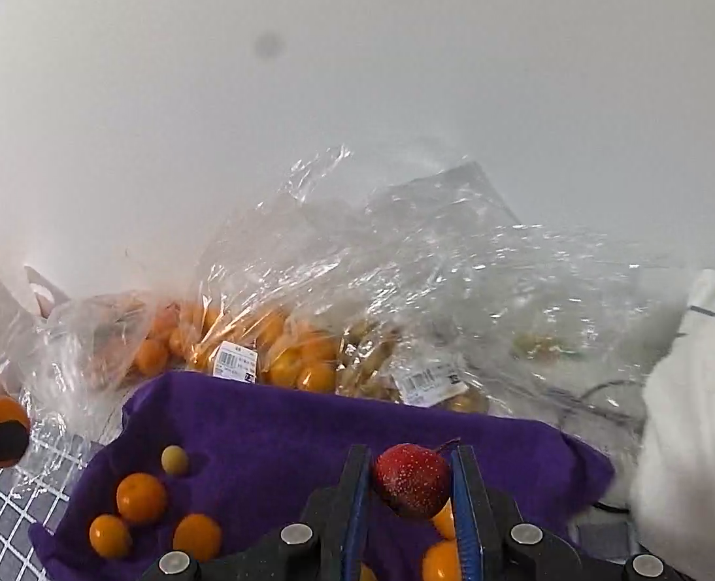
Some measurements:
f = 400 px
Question: Depth estimate for pixel (258, 187), please.
Answer: 39.8 cm

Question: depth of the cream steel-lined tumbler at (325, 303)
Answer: No cream steel-lined tumbler in view

Question: Tell me the distance between the camera and pixel (423, 58).
Answer: 30.2 cm

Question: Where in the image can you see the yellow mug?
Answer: Yellow mug not visible

Question: How far is the tray at (273, 427) from me, looking through this camera?
Answer: 30.2 cm

